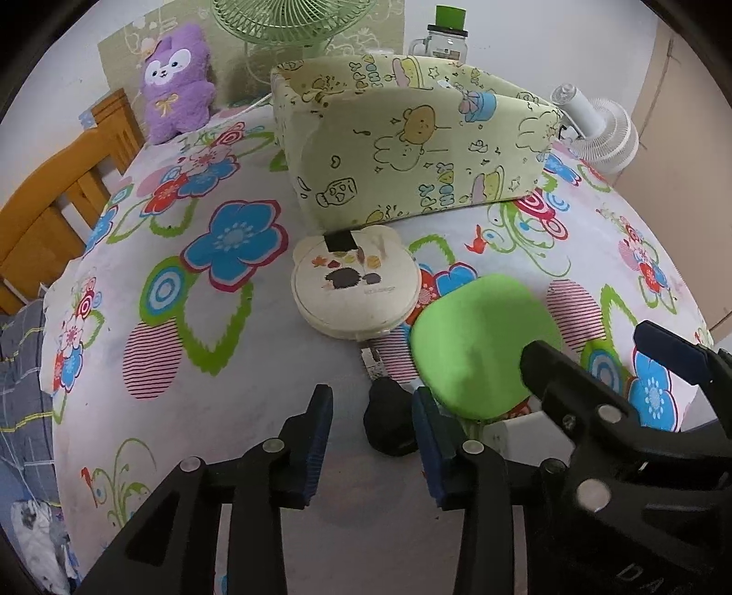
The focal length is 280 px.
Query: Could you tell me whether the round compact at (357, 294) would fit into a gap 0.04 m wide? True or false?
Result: False.
